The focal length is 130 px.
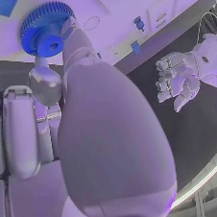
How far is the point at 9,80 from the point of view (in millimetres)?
164

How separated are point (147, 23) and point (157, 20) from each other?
2.1cm

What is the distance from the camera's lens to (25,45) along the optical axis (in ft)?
0.31

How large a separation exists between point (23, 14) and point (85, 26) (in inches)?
3.27

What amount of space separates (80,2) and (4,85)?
16.7 cm

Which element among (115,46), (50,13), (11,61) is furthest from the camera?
(115,46)

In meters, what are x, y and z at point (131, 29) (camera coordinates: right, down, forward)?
(0.050, -0.119, 0.232)

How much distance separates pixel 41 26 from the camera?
9.0cm

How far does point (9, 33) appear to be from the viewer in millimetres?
86

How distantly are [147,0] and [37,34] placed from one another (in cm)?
15.8

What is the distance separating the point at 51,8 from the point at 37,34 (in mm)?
23

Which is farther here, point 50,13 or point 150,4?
point 150,4

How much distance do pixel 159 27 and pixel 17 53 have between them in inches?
12.06

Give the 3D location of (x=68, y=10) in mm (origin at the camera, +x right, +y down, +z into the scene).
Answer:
(-33, -70, 98)

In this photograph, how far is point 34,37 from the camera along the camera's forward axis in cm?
9.4

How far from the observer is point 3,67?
5.20 inches

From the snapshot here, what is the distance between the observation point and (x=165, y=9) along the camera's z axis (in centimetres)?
20.7

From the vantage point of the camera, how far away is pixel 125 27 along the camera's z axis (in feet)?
0.69

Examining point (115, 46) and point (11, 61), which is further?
point (115, 46)

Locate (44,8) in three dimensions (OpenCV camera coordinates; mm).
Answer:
(-50, -66, 83)

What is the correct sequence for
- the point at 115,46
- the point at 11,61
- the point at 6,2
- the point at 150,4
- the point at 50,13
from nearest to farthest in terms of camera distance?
the point at 6,2 → the point at 50,13 → the point at 11,61 → the point at 150,4 → the point at 115,46

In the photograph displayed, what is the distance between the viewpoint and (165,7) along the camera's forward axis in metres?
0.20
